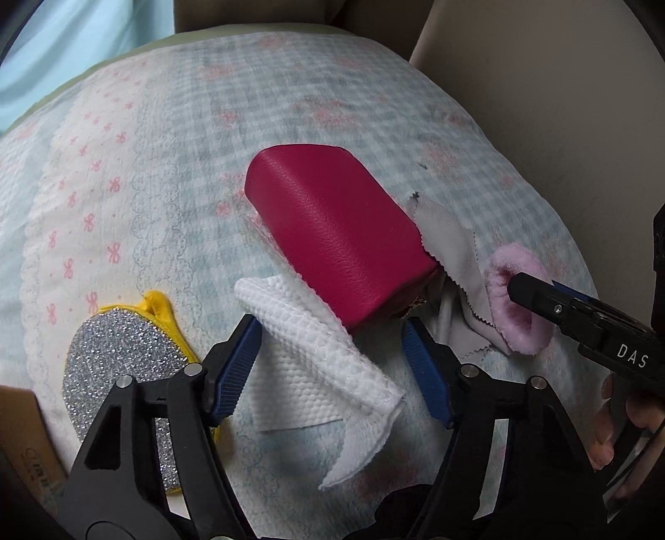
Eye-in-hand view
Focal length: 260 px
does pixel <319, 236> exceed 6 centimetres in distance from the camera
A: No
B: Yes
B
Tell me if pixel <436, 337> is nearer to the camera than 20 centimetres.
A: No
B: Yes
B
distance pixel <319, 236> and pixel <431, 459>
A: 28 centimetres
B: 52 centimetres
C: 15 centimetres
C
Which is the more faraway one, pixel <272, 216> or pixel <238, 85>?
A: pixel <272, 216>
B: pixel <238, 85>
B
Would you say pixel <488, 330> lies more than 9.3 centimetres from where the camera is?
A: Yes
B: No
A
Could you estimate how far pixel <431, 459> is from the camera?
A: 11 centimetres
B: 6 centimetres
A
